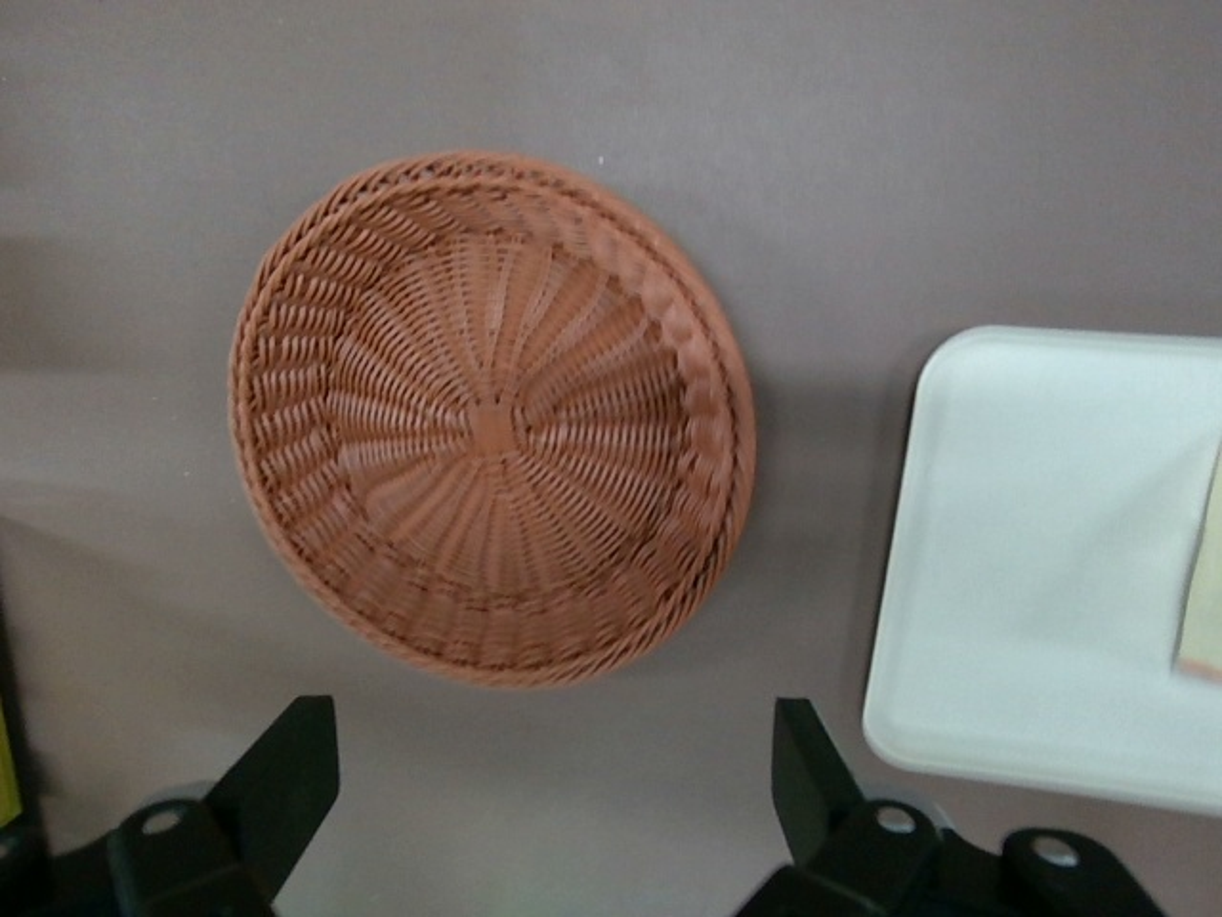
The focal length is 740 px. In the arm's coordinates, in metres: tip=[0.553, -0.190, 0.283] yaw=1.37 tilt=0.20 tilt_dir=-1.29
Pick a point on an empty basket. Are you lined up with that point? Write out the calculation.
Empty basket: pixel (493, 423)
Spot straight below the gripper: (676, 441)
Offset right in the picture ≈ -0.107 m
Offset up in the picture ≈ 0.009 m
Picture right, in the arm's axes = (cos(yaw), sin(yaw)) = (cos(1.37), sin(1.37)) = (0.199, 0.980)
Picture up, in the arm's axes = (-sin(yaw), cos(yaw)) = (-0.980, 0.199)
Move = offset right × picture right + offset up × picture up = -0.107 × (0.199, 0.980) + 0.009 × (-0.980, 0.199) = (-0.030, -0.103) m
New position = tip + move = (0.553, -0.190) + (-0.030, -0.103) = (0.523, -0.293) m
Distance to move = √((-0.030)² + (-0.103)²) = 0.107 m
Lined up (within 0.02 m)? 0.107 ≥ 0.02, so no
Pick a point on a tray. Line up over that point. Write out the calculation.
Tray: pixel (1051, 554)
Spot straight below the gripper: (676, 441)
Offset right in the picture ≈ 0.208 m
Offset up in the picture ≈ -0.061 m
Picture right, in the arm's axes = (cos(yaw), sin(yaw)) = (cos(1.37), sin(1.37)) = (0.199, 0.980)
Picture up, in the arm's axes = (-sin(yaw), cos(yaw)) = (-0.980, 0.199)
Move = offset right × picture right + offset up × picture up = 0.208 × (0.199, 0.980) + (-0.061) × (-0.980, 0.199) = (0.101, 0.192) m
New position = tip + move = (0.553, -0.190) + (0.101, 0.192) = (0.654, 0.002) m
Distance to move = √(0.101² + 0.192²) = 0.217 m
Lined up already (within 0.02 m)? 0.217 ≥ 0.02, so no
